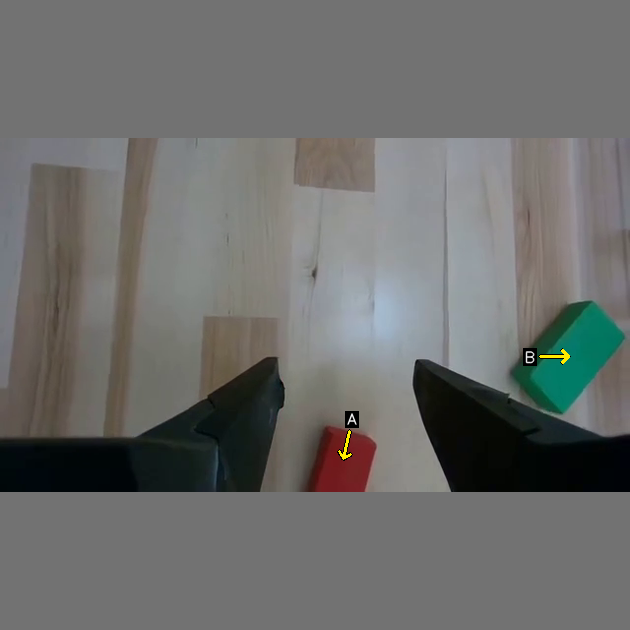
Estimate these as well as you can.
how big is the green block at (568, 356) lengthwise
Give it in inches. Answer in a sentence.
I'd say 2.5 inches.
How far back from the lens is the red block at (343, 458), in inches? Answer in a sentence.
The depth is 5.9 inches.
